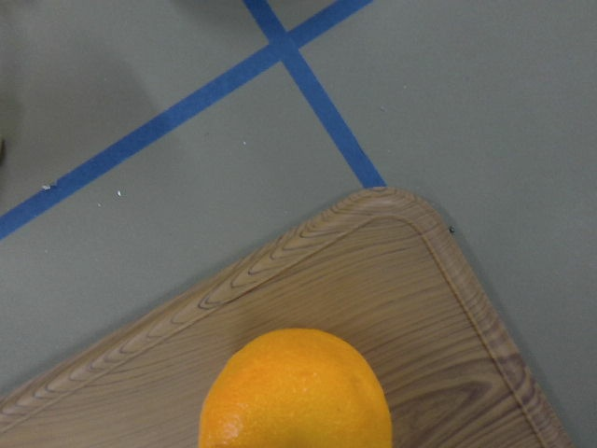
Locate an orange and estimate the distance from the camera (cm). It may not be in the frame, in which case answer None.

(296, 393), 14.8cm

Work out how far the spot at (561, 287) is from the camera's viewpoint. Measure in cm. Number only.

21.0

Depth to the spot at (478, 357), please. Measure in cm. Number only.

19.5

